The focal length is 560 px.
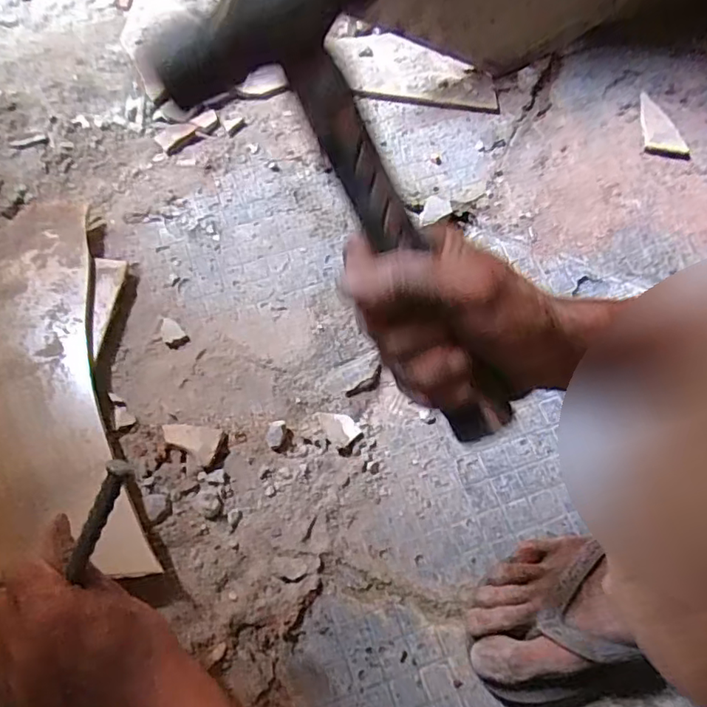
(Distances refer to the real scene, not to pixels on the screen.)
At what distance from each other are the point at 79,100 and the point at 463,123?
0.489 metres

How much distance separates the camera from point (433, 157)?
0.693 metres

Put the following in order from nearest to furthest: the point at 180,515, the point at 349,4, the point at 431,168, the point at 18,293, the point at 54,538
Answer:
the point at 54,538 → the point at 180,515 → the point at 18,293 → the point at 349,4 → the point at 431,168

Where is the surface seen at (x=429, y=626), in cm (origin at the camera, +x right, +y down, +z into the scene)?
(6.4, 23.0, 47.3)

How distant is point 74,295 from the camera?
0.555m

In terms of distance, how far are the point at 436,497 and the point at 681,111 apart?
593mm

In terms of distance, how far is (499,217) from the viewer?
0.665 m

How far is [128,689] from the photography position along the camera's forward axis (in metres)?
0.299

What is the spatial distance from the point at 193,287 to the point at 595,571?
463mm

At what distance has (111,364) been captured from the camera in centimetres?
55.1

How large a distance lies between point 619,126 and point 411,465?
1.671 feet

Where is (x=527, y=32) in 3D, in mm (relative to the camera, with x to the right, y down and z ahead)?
(220, -407, 737)

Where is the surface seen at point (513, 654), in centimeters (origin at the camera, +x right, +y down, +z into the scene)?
(12.1, 22.9, 43.0)

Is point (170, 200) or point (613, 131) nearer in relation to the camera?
point (170, 200)

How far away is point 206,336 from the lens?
0.575 metres

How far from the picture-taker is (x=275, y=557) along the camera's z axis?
0.483 metres

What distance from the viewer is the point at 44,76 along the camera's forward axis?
0.714 m

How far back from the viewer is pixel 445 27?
2.239 ft

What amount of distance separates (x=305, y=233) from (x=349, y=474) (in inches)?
11.07

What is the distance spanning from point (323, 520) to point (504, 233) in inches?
14.91

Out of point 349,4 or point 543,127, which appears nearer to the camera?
point 349,4

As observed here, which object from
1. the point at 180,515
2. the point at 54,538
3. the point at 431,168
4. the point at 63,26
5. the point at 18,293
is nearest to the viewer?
the point at 54,538
